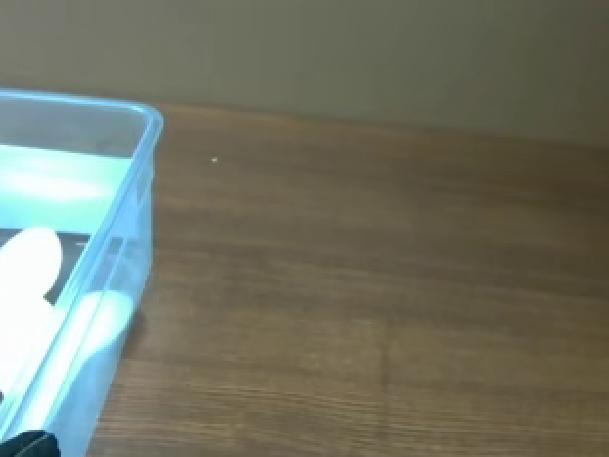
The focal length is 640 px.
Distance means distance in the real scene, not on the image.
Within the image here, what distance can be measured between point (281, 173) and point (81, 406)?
274 mm

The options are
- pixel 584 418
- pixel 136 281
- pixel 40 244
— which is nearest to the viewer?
pixel 584 418

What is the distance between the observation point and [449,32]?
57.3 cm

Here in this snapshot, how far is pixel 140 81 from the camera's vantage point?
619 mm

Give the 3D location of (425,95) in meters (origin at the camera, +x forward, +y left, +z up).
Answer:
(0.608, -0.119, 0.129)

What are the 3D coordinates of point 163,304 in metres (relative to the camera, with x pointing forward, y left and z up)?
(0.383, 0.081, -0.045)

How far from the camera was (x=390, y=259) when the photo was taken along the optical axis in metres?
0.438

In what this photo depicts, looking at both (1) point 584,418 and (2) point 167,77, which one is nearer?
(1) point 584,418

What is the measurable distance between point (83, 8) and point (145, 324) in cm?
34.5

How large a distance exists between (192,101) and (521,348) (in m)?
0.397

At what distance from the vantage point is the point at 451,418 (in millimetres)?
325

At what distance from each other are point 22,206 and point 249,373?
0.596 ft

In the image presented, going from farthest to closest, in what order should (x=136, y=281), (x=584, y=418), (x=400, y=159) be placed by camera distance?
(x=400, y=159), (x=136, y=281), (x=584, y=418)

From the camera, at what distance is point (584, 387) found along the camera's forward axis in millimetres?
348

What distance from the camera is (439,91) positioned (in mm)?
605

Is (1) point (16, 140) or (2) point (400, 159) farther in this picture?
(2) point (400, 159)

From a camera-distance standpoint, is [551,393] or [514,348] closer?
[551,393]

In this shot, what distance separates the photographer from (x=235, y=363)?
34.8cm

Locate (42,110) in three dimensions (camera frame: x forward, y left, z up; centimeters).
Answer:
(37.4, 14.6, 6.6)

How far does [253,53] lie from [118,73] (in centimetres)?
12.9

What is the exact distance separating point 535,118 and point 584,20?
102 millimetres

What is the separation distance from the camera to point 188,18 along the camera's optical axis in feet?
1.911

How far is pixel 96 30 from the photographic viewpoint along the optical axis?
1.949 ft
